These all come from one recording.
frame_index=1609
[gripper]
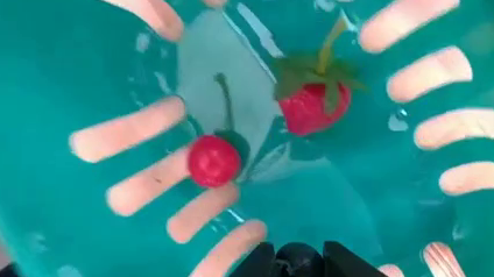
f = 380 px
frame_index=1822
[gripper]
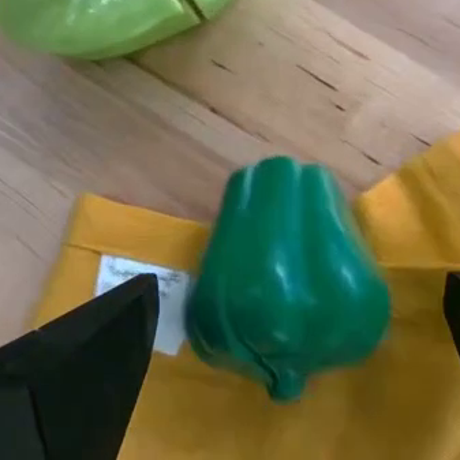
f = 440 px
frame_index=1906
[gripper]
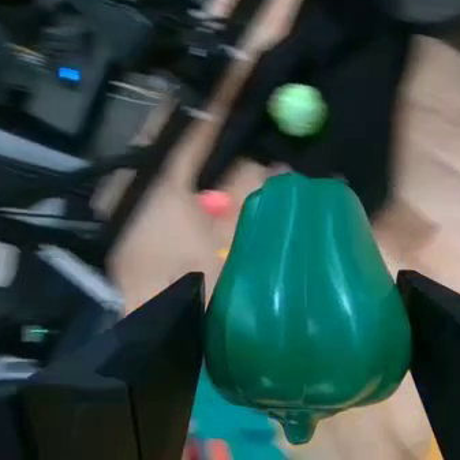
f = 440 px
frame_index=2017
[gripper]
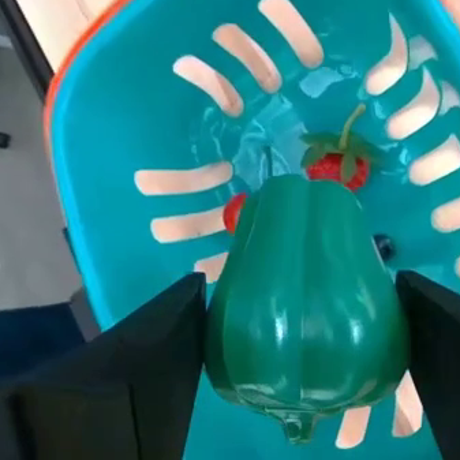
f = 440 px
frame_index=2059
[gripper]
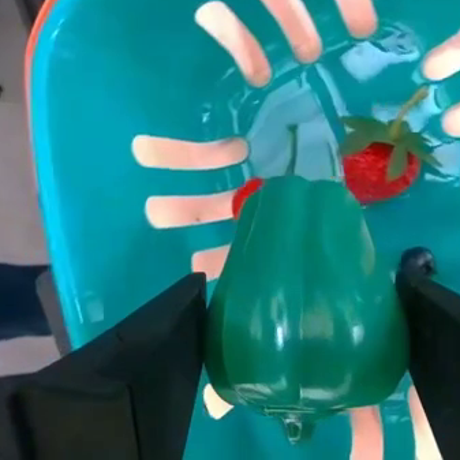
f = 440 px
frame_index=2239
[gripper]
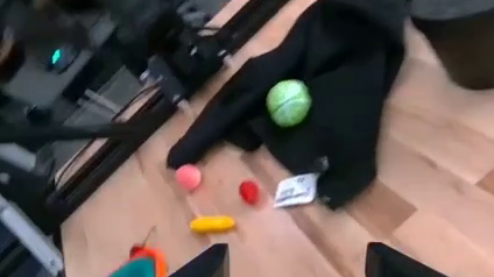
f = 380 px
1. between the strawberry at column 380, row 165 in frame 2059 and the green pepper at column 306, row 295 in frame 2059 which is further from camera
The strawberry
